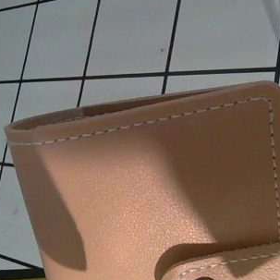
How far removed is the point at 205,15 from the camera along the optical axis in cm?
32.9

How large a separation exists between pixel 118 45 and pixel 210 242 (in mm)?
311

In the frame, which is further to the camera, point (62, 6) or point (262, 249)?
point (62, 6)

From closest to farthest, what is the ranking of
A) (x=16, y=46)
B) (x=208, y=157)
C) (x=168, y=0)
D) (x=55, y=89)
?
(x=208, y=157)
(x=168, y=0)
(x=55, y=89)
(x=16, y=46)

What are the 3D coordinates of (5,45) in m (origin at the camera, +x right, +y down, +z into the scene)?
(-0.167, -0.117, 0.481)

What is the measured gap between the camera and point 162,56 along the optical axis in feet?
1.128

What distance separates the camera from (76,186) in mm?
90

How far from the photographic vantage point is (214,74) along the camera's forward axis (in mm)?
309

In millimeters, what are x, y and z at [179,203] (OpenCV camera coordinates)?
(10, 16, 89)

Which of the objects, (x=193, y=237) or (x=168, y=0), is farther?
(x=168, y=0)

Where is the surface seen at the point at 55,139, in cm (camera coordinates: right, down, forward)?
(-2.0, 0.0, 8.7)

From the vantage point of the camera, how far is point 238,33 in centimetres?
30.7

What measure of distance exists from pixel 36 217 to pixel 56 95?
1.055 feet

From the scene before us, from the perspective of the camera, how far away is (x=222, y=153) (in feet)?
0.276

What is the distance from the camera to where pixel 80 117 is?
96mm

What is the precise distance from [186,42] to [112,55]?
0.082 m

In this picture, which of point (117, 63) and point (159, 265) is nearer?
point (159, 265)

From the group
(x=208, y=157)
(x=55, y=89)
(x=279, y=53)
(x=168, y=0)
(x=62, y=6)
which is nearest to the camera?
(x=208, y=157)

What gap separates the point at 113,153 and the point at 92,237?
0.025 meters

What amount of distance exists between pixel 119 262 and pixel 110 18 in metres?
0.335

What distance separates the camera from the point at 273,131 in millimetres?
82

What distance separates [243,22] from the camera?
30.7 centimetres
